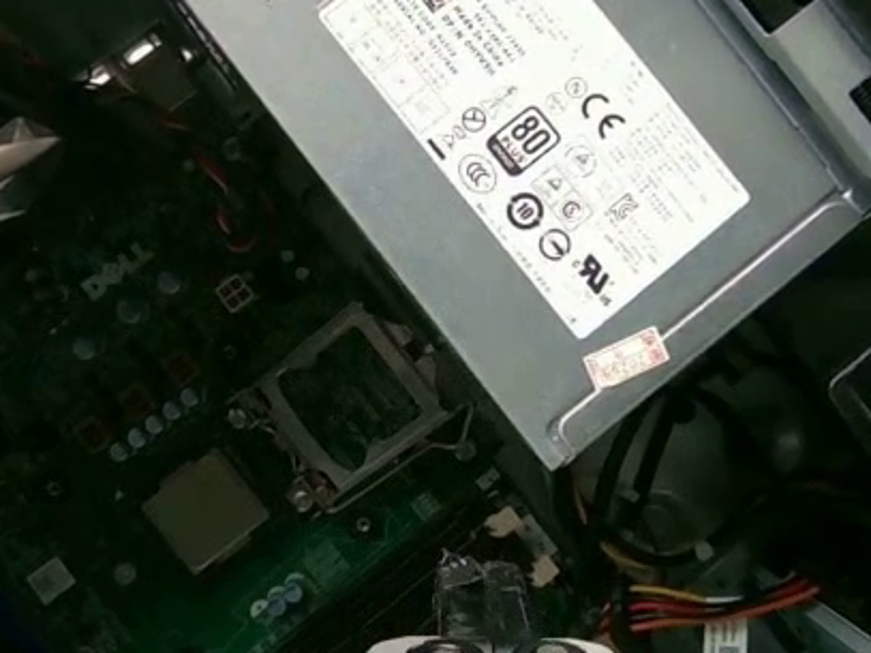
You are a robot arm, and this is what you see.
1. Quick one: is the object at column 202, row 510 under 3.1 inches wide? Yes or no?
yes
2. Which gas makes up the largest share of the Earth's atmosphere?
Nitrogen.
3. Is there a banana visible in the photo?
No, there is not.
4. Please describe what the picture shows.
The picture shows the inside of a computer case, with a grey metal power supply bearing a white label beside a green circuit board and several cables.
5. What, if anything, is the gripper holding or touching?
Nothing that can be clearly seen.
